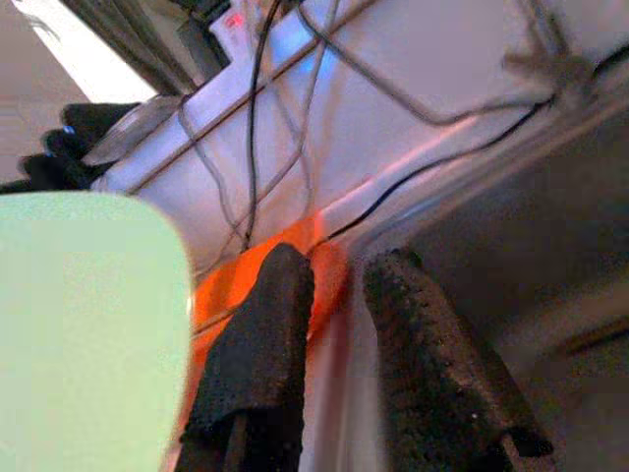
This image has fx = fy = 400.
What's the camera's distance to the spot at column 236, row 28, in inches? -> ~19.1 inches
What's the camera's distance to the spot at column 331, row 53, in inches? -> ~16.9 inches
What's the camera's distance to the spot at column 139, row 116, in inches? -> ~17.4 inches
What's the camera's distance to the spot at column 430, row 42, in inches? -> ~16.5 inches
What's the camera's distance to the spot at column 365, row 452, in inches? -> ~7.3 inches
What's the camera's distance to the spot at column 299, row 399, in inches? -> ~2.5 inches
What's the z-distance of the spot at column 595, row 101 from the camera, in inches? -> ~14.0 inches
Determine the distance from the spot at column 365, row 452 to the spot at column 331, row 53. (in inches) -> ~15.2 inches
